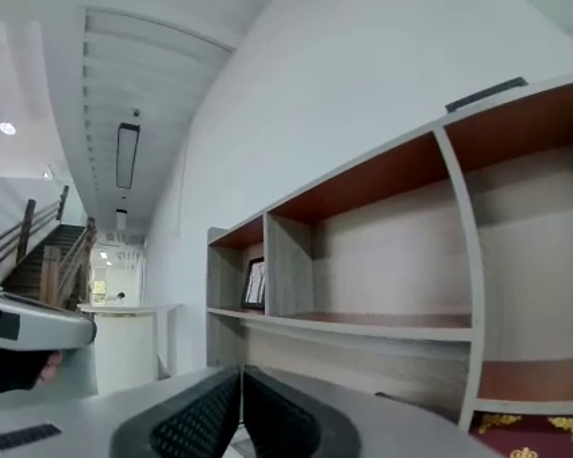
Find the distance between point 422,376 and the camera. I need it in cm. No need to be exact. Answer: about 25cm
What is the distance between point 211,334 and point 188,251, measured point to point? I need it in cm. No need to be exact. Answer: about 81cm
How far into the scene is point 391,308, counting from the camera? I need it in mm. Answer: about 318mm
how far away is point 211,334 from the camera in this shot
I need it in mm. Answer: about 534mm
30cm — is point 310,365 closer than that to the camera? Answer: no
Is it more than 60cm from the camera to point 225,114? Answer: yes
